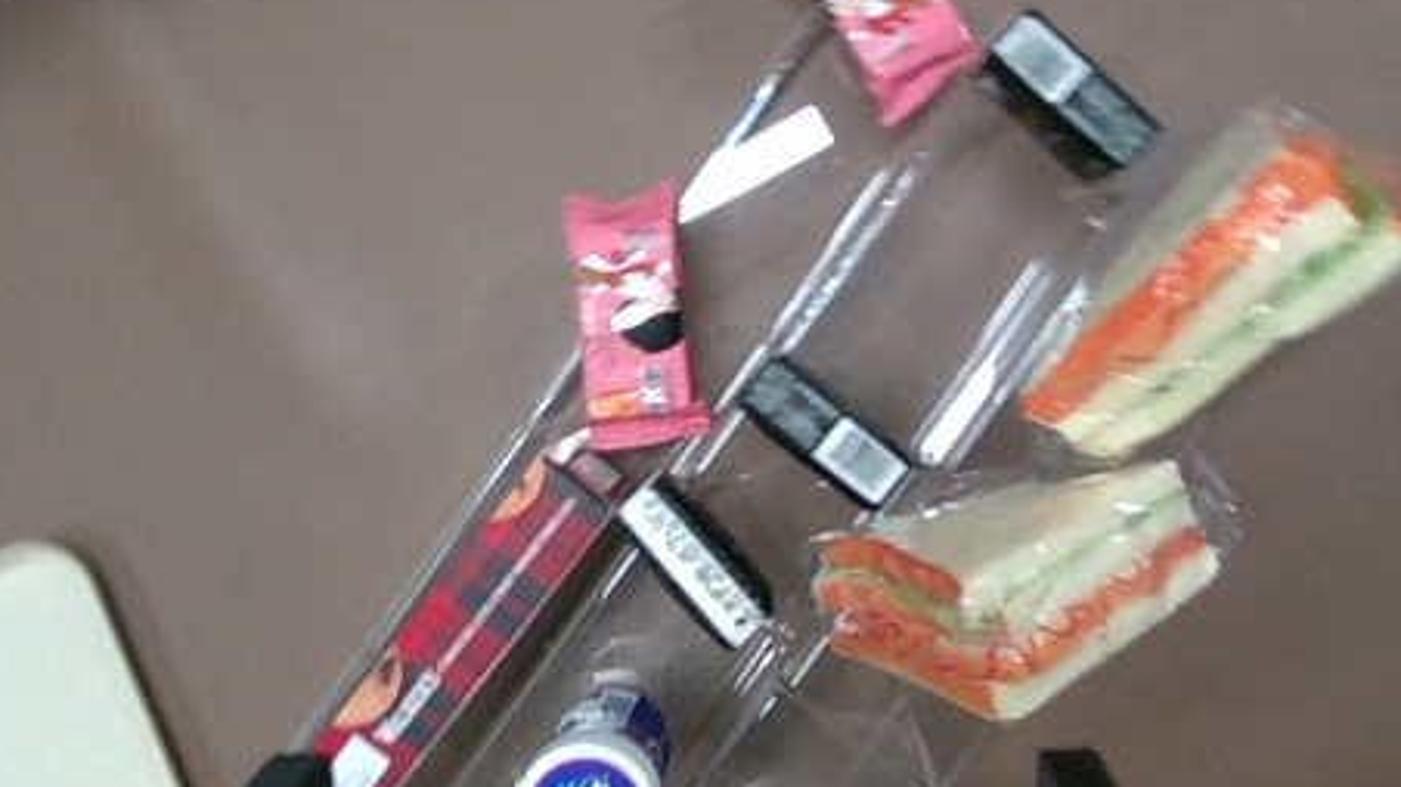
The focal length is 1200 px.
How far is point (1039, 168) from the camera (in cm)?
61.5
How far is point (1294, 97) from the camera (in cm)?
61.3
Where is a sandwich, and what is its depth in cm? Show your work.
Pixel: (1225, 292)
Endpoints: (1069, 444), (1361, 152)
Apparent size = √((1361 - 1069)² + (444 - 152)²) = 413 px
True size ≈ 14.5 cm
Distance from the camera = focal length · true size / apparent size = 1200 · 14.5 / 413 = 42.1 cm
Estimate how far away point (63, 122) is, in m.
0.630
